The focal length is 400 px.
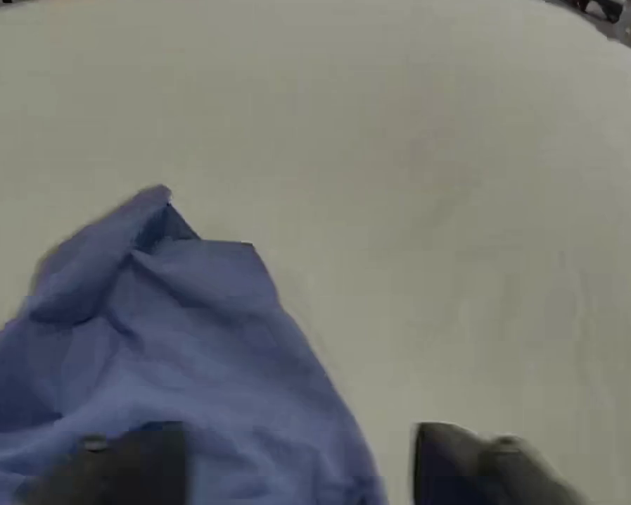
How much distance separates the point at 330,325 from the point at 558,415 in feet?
0.452

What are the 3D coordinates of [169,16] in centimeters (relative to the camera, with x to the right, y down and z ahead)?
(-19.5, -32.0, 45.7)

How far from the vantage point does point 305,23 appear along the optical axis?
441 mm

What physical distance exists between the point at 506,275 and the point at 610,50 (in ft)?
2.146

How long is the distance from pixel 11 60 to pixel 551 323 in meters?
0.655

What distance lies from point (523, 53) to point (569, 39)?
0.195 metres

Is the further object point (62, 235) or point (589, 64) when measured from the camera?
point (589, 64)

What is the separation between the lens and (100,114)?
0.311 metres

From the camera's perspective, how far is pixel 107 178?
263 millimetres

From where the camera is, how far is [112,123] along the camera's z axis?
302 mm

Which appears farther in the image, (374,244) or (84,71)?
(84,71)

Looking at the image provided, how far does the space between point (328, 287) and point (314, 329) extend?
1.07 inches

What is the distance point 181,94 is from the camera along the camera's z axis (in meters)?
0.330

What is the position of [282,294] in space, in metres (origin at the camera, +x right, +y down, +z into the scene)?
(-0.018, 0.023, 0.217)

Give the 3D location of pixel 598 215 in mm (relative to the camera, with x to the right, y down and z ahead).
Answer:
(231, -29, 273)

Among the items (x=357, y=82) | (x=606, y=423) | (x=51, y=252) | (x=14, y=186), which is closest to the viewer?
(x=606, y=423)

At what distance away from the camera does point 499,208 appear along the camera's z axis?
0.267 m

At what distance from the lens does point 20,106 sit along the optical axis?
32.2cm

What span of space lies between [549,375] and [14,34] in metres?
0.789

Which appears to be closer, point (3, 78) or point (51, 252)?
point (51, 252)

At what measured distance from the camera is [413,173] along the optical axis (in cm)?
28.2

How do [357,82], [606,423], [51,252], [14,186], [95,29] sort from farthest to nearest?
[95,29], [357,82], [14,186], [51,252], [606,423]

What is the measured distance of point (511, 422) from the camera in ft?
0.589
